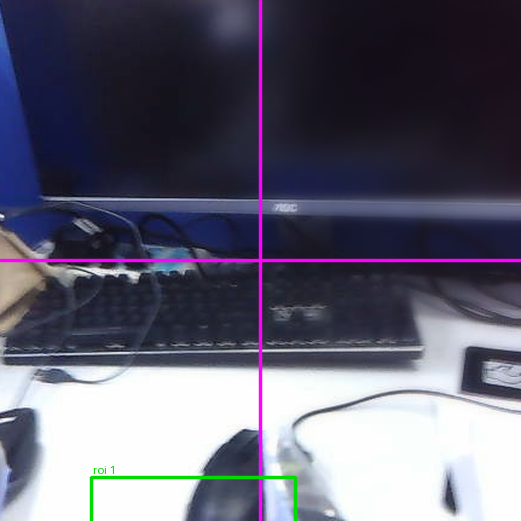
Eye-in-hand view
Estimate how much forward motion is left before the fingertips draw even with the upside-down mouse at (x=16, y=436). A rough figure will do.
The axial distance from the jaws to the upside-down mouse at (x=16, y=436) is 0.22 metres.
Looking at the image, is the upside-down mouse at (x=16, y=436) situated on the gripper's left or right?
With respect to the fingers, the upside-down mouse at (x=16, y=436) is located on the left.
